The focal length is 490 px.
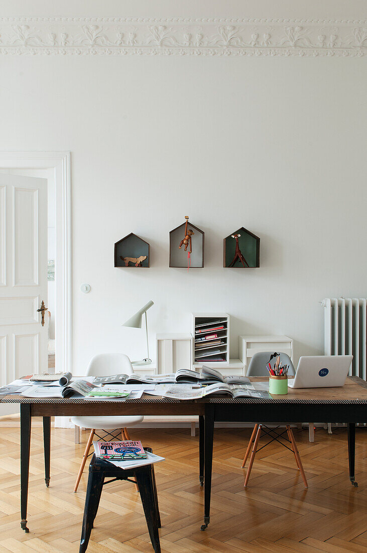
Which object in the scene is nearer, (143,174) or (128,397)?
(128,397)

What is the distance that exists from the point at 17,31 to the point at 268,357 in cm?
375

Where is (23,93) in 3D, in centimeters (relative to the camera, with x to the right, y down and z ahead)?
(-152, -174, 470)

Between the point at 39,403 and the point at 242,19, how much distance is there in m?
3.88

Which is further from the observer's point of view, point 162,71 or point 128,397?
point 162,71

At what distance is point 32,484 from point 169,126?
3.29 metres

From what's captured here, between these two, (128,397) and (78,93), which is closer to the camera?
(128,397)

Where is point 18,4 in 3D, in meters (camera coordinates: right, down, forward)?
(-1.46, -2.40, 4.37)

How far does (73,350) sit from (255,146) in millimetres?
2620

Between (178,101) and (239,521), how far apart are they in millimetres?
3643

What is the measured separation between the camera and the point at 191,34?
4.67 meters

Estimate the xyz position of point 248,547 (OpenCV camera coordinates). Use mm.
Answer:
(339, 1405, 2561)

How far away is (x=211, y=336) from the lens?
4.53 metres

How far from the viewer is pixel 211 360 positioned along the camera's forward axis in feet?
14.8

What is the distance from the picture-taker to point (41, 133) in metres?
4.70

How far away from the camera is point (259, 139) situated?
4.76m

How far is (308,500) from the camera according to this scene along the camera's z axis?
312 centimetres

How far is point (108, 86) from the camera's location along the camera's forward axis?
472 centimetres

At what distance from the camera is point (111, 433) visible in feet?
14.5

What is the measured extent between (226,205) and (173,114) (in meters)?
1.01

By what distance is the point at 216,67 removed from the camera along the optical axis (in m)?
4.74
